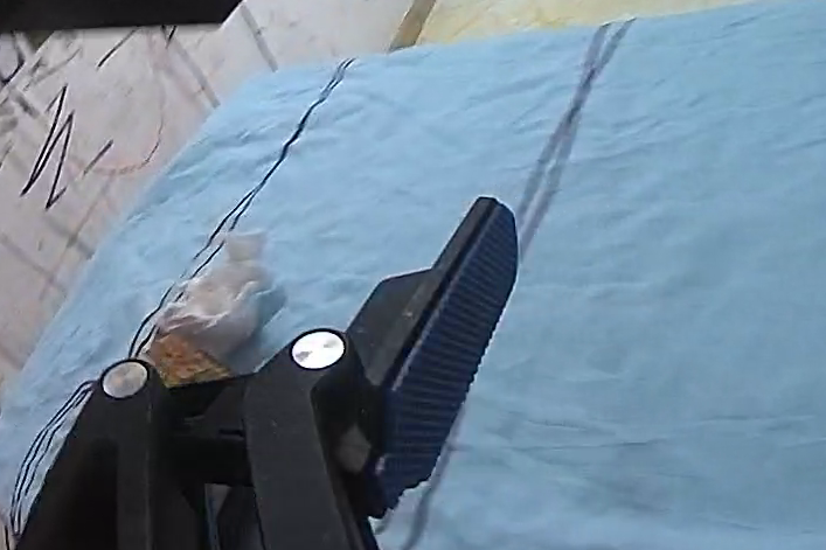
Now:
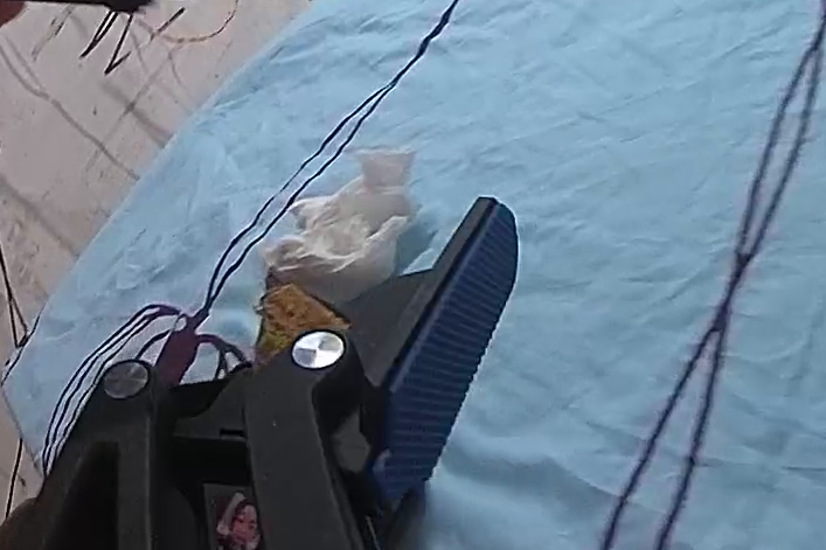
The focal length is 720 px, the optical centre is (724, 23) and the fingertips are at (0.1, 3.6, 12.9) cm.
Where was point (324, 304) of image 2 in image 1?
[204, 355]
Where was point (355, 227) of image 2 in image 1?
[223, 293]
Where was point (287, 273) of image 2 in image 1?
[172, 331]
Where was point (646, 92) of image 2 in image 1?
[443, 166]
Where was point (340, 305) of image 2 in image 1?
[217, 355]
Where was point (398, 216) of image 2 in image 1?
[253, 282]
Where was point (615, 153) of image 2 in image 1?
[414, 219]
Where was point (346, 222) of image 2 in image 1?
[216, 290]
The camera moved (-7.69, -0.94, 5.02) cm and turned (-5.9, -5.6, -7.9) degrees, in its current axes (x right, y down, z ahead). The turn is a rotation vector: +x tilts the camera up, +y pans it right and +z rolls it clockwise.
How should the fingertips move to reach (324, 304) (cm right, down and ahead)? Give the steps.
In image 1: (204, 355)
Lens distortion: too large to triangulate
Estimated depth ~ 19.2 cm
Right of the camera ~ -12.8 cm
Down from the camera ~ 9.0 cm
Offset = (right, down, depth) - fingertips = (-12.8, 9.0, 19.2) - (0.1, 3.6, 12.9) = (-12.9, 5.4, 6.3) cm
Between the fingers? no
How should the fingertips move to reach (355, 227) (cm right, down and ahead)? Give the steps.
In image 1: (223, 293)
Lens distortion: too large to triangulate
Estimated depth ~ 22.0 cm
Right of the camera ~ -12.9 cm
Down from the camera ~ 7.1 cm
Offset = (right, down, depth) - fingertips = (-12.9, 7.1, 22.0) - (0.1, 3.6, 12.9) = (-13.0, 3.5, 9.1) cm
Between the fingers? no
